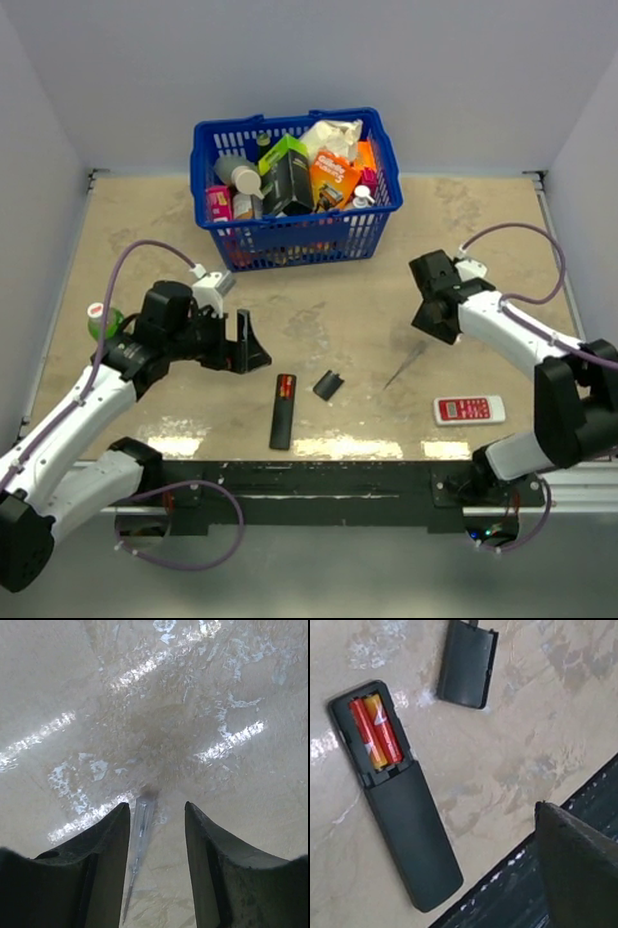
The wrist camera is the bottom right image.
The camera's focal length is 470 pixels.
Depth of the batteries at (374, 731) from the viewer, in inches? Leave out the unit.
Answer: 10.6
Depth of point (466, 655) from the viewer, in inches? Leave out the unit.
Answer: 12.1
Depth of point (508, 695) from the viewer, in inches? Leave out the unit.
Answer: 13.5
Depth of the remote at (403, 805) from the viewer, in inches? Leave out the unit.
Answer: 11.3
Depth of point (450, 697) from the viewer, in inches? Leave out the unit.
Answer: 12.0
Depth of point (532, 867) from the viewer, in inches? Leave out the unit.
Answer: 14.9
